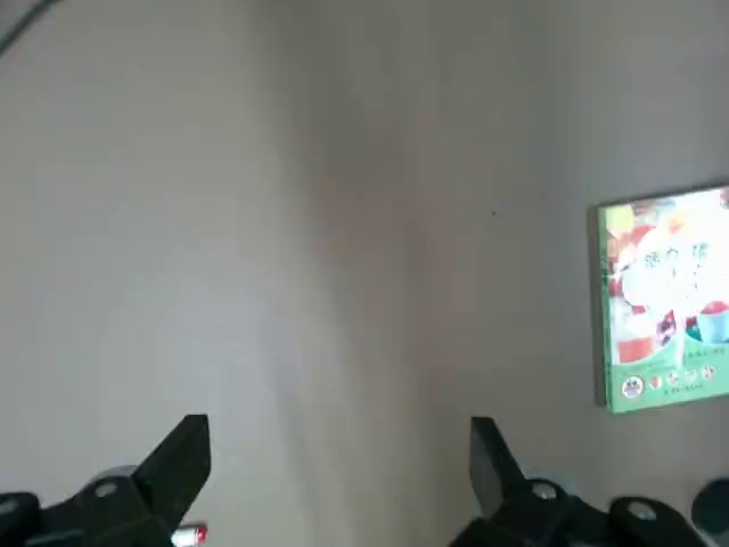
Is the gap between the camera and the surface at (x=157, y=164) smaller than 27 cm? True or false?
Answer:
False.
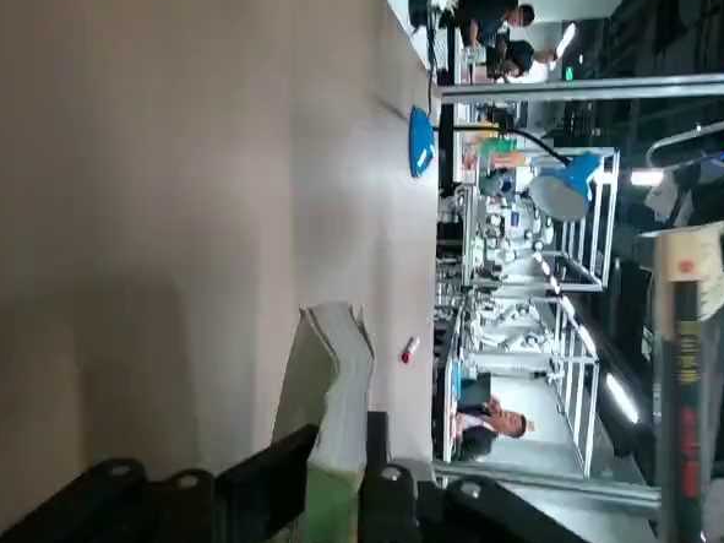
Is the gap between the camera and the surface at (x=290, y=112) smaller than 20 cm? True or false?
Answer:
False.
